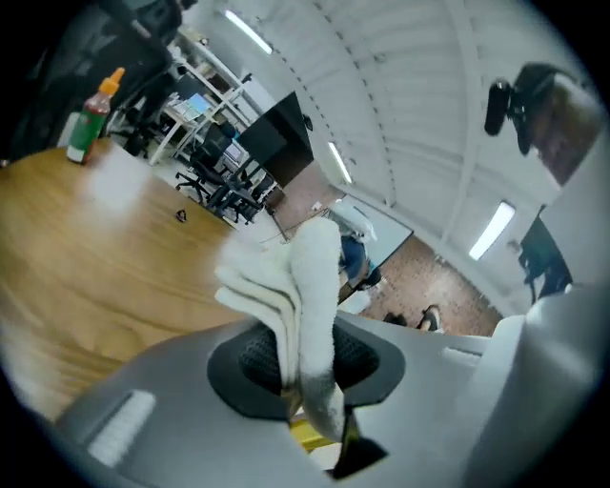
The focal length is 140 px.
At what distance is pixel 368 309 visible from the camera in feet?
8.322

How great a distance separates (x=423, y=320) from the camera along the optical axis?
4.411 feet

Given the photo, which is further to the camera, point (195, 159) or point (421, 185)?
point (421, 185)

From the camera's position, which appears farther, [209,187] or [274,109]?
[209,187]

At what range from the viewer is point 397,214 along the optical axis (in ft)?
10.364

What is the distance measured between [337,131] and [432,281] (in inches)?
152.43

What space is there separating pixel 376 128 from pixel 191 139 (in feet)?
10.972

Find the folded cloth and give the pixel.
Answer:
[310,276]

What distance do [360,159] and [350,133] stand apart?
2.342 ft

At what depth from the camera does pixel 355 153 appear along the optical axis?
3149 millimetres

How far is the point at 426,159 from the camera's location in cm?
169.2

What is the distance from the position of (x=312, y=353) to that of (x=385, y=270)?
3185 mm

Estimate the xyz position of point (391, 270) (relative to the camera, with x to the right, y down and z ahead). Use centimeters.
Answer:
(177.9, 59.3, 267.8)

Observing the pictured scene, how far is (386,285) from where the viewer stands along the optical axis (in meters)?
2.586

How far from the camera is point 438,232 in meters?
2.442

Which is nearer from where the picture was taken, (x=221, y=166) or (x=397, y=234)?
(x=397, y=234)

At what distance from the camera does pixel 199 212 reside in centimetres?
36.2

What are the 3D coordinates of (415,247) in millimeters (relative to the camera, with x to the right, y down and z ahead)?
(2344, 124, 2626)
